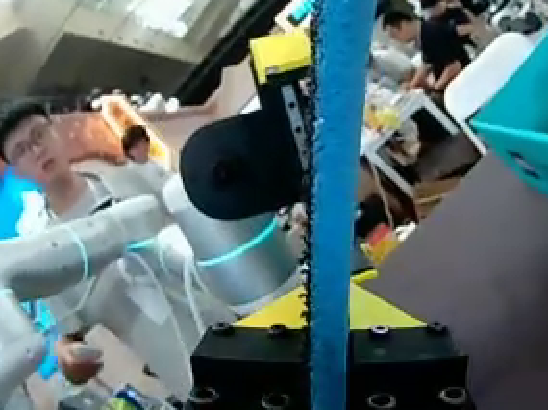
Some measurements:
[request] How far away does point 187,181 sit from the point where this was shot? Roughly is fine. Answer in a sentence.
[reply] The estimated depth of point 187,181 from the camera is 26 centimetres.
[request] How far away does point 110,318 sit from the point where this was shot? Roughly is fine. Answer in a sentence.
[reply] The estimated depth of point 110,318 from the camera is 96 centimetres.
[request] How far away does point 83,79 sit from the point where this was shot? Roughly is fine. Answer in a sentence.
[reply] The estimated depth of point 83,79 from the camera is 578 centimetres.
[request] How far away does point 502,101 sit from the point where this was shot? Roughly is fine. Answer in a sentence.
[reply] The estimated depth of point 502,101 from the camera is 55 centimetres.
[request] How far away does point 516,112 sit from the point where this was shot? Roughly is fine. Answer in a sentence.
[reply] The estimated depth of point 516,112 from the camera is 55 centimetres.
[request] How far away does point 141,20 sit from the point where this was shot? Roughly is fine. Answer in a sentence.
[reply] The estimated depth of point 141,20 from the camera is 589 centimetres.
